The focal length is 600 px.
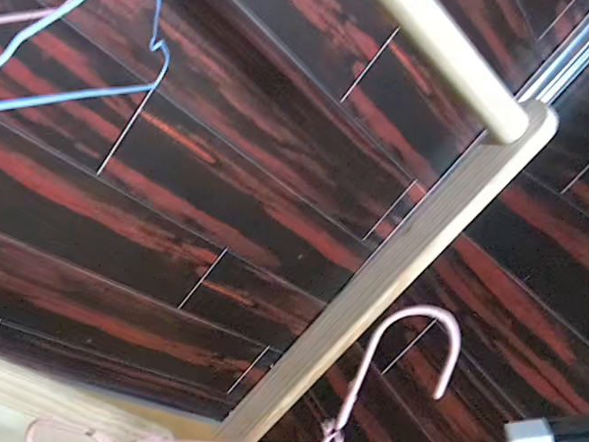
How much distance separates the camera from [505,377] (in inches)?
33.64

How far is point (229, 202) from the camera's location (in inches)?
31.42

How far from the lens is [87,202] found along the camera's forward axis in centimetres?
68.5

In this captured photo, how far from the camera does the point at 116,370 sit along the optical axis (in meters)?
0.853

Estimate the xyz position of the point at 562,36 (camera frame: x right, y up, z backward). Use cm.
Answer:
(34.1, 21.5, -95.9)

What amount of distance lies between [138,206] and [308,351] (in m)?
0.269

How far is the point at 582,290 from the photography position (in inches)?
33.55

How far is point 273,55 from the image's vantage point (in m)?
0.719

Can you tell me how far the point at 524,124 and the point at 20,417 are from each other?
1.901 feet

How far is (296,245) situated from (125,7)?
0.412 m

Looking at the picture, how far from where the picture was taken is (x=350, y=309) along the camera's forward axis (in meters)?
0.613

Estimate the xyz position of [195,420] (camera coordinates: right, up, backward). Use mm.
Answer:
(-164, -314, -969)

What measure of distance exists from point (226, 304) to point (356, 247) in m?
0.220

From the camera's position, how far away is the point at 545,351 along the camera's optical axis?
33.14 inches

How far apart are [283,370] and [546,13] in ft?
1.886

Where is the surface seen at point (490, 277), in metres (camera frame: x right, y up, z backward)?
(0.267, -0.085, -0.927)

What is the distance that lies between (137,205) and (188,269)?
0.437ft

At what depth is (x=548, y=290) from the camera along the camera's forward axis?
874mm
